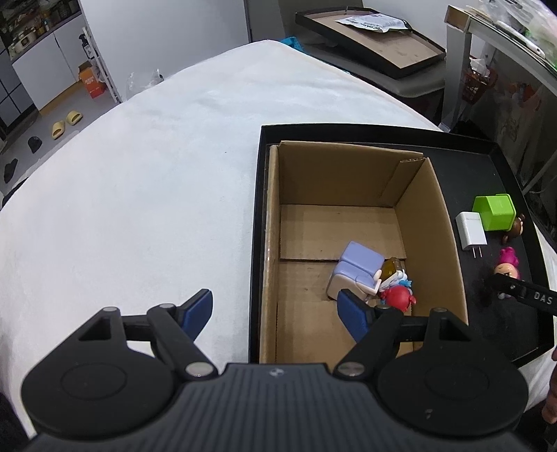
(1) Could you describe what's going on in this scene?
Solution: An open cardboard box holding a few small colourful objects sits on a black surface, with a white covering spread out to the left. Two black gripper fingers reach in from the bottom of the view, and more small items lie to the right of the box. A person's hand is visible at the right edge, and part of a room can be seen in the background.
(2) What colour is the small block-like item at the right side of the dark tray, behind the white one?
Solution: Bright green.
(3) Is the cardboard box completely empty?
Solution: No.
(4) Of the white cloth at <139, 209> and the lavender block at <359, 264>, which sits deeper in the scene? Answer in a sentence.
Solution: The white cloth, it's more distant.
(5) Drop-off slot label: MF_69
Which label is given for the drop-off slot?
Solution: The drop-off slot is labelled MF_69.
